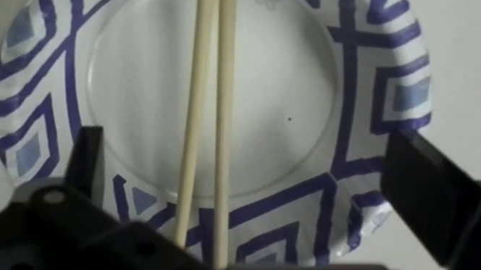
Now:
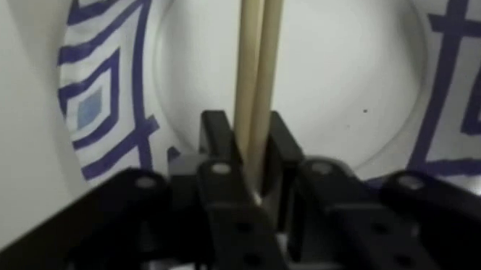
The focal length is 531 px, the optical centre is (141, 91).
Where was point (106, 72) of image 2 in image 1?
[40, 119]
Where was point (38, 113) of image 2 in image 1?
out of view
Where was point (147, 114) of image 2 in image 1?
hidden
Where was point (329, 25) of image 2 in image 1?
[243, 46]
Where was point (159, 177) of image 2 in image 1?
on the gripper
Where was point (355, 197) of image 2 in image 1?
on the gripper
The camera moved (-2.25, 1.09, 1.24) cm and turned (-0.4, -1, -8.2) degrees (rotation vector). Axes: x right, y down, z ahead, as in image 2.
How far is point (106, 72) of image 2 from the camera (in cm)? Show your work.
Match in image 1: (40, 119)
Lens distortion: small
With the camera's turn undone = (40, 119) rotated by (0.4, 1, 8.2) degrees = (47, 101)
Disparity in x = 47 − 106 = -59 px
Pixels from centre = 47 − 141 = -94 px
Depth = (focal length × move right − pixels from centre × move ahead) / disparity = (531 × (-2.25) − (-94) × 1.24) / (-59) = (-1194.75 − (-116.56)) / (-59) = -1078.19 / (-59) = 18.3 cm
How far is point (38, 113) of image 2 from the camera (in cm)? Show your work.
Match in image 1: out of view, so can't triangulate
Depth ≈ 22.6 cm
